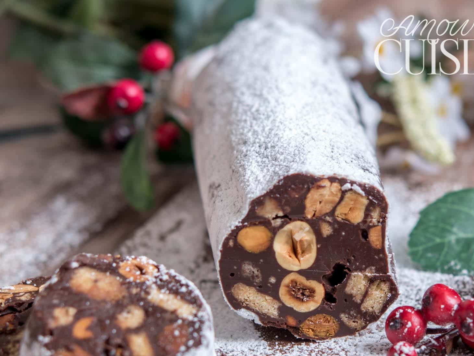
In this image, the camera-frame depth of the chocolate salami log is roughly 0.261 meters.
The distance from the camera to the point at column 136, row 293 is 0.260 meters.
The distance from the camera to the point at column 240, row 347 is 0.282 meters.
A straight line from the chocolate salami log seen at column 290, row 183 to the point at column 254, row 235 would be 0.020 meters long.
